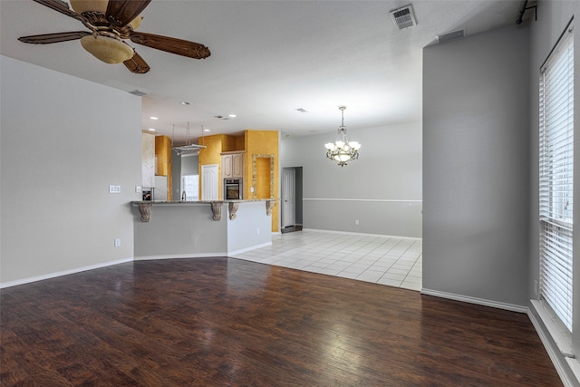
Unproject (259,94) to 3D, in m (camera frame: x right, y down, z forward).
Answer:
(-0.53, -1.74, 4.91)

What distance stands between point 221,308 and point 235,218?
8.78ft

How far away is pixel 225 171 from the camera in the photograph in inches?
321

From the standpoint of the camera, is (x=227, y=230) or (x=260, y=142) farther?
(x=260, y=142)

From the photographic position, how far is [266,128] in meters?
7.50

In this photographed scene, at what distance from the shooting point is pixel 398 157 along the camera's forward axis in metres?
7.27

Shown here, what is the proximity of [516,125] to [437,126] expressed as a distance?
703 mm

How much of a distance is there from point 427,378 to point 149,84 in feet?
16.3

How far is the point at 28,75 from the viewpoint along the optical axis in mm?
3662

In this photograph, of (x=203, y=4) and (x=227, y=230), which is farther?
(x=227, y=230)

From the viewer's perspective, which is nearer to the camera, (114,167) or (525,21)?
(525,21)

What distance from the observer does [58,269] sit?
396cm

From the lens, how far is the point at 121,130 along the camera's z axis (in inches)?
185

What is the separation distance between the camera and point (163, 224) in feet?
16.4

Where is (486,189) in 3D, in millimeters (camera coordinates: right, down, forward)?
(2044, -38, 2908)

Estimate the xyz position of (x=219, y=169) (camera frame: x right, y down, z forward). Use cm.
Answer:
(-208, -70, 828)

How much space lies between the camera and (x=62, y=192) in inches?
158

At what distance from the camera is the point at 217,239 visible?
5238 mm

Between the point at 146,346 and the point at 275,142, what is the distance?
6.23m

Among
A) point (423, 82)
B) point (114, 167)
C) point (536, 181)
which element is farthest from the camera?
point (114, 167)

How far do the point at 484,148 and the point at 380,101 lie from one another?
2.70m

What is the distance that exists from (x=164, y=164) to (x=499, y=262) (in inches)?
336

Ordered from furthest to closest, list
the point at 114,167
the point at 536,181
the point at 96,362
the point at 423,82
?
the point at 114,167, the point at 423,82, the point at 536,181, the point at 96,362
